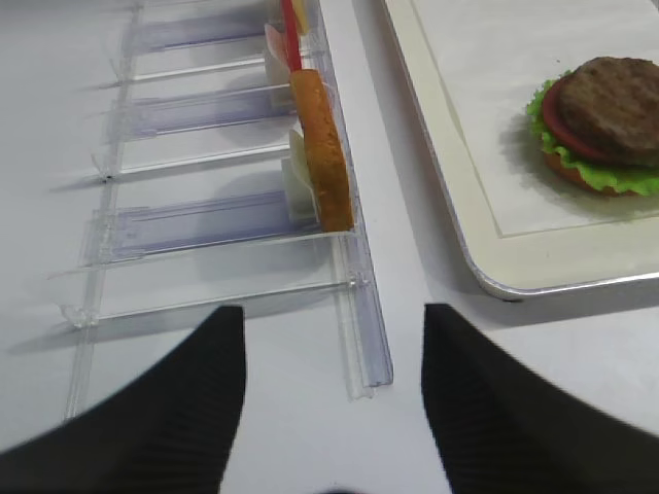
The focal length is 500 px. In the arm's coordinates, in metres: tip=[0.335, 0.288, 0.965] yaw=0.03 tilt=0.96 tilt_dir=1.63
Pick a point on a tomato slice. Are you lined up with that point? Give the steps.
Tomato slice: pixel (568, 139)
Spot straight below the gripper: (342, 456)
Offset right in the image ~ 0.147 m
Offset up in the image ~ 0.179 m
Image right, in the arm's axes = (cos(yaw), sin(yaw)) = (cos(0.03), sin(0.03)) = (1.000, 0.030)
Image up, in the arm's axes = (-sin(yaw), cos(yaw)) = (-0.030, 1.000)
Move = offset right * image right + offset up * image up = 0.147 * (1.000, 0.030) + 0.179 * (-0.030, 1.000) = (0.142, 0.183) m
Goal = tip + move = (0.335, 0.288) + (0.142, 0.183) = (0.477, 0.471) m
Length of the move = sqrt(0.142**2 + 0.183**2) = 0.232 m
Lined up (within 0.02 m)? 0.232 >= 0.02, so no
